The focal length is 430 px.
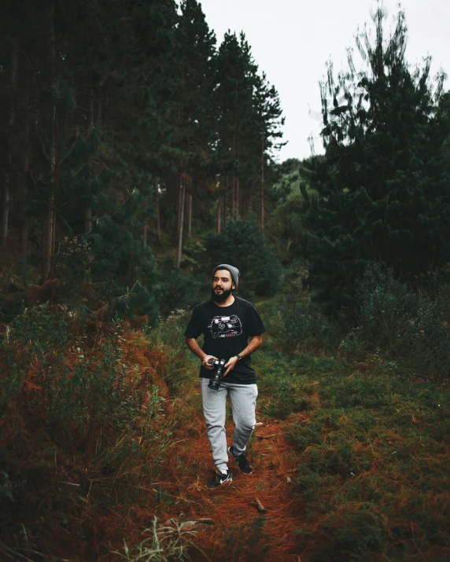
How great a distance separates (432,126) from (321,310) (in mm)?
5025

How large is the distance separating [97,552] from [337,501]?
5.89 ft

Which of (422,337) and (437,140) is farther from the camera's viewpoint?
(437,140)

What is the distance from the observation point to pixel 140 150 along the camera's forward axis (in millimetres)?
17891

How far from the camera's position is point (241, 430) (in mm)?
4297

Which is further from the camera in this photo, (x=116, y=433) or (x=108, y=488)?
(x=116, y=433)

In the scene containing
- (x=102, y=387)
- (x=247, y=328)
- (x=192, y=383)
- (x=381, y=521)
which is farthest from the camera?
(x=192, y=383)

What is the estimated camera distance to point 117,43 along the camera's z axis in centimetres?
996

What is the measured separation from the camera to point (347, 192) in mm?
10281

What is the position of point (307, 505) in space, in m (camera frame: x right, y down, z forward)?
(0.69, 1.87, 3.56)

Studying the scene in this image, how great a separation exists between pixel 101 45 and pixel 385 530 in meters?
10.4

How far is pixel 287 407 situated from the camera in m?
6.30

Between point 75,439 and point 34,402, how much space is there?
0.46 m

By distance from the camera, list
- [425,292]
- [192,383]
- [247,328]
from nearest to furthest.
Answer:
[247,328], [192,383], [425,292]

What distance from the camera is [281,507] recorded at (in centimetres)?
375

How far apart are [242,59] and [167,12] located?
1914 centimetres

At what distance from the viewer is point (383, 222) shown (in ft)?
31.2

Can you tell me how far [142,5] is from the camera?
9688 millimetres

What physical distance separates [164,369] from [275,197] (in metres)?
30.9

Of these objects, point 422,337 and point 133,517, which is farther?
point 422,337

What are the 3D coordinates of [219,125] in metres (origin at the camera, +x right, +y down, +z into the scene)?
(-0.36, -11.11, 30.61)

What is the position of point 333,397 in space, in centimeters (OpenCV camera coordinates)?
(154, 165, 607)

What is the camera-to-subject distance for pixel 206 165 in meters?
26.2
